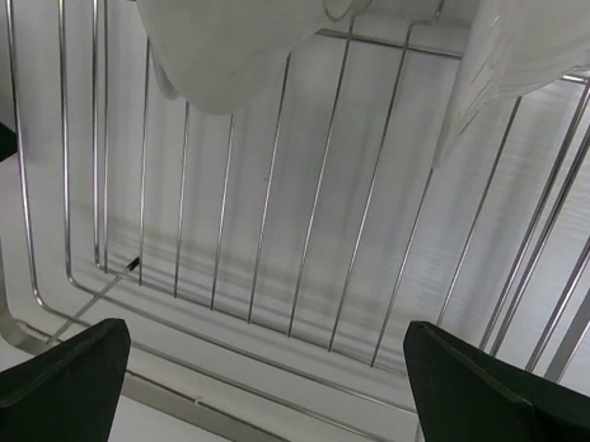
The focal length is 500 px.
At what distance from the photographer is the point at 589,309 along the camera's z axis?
19.3cm

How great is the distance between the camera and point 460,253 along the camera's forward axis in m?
0.304

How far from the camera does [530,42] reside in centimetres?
14.2

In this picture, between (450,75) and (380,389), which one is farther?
(380,389)

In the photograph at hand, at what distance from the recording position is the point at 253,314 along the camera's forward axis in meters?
0.366

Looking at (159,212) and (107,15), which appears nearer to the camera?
(107,15)

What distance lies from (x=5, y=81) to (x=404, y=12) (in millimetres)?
298

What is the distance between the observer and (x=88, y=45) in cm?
34.5

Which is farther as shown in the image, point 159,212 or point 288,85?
point 159,212

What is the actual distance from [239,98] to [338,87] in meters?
0.117

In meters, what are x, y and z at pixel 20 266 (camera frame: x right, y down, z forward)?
(-0.248, 0.041, 0.438)

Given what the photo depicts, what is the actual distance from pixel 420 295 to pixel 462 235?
0.048 m

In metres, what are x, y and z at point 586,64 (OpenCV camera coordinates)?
(0.088, -0.047, 0.159)

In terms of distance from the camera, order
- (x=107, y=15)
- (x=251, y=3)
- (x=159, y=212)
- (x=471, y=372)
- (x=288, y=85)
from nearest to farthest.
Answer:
(x=471, y=372) → (x=251, y=3) → (x=288, y=85) → (x=107, y=15) → (x=159, y=212)

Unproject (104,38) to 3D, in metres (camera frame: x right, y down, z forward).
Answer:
(-0.128, -0.123, 0.339)

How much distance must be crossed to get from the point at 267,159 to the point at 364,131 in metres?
0.065

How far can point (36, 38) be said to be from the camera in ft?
1.172

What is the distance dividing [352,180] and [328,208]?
2.4 cm

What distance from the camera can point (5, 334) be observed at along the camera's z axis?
0.303 metres

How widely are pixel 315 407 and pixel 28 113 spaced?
31.6 cm

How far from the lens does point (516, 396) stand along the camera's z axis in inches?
3.42

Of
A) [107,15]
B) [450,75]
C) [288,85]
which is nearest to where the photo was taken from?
[450,75]

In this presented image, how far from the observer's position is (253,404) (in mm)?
398
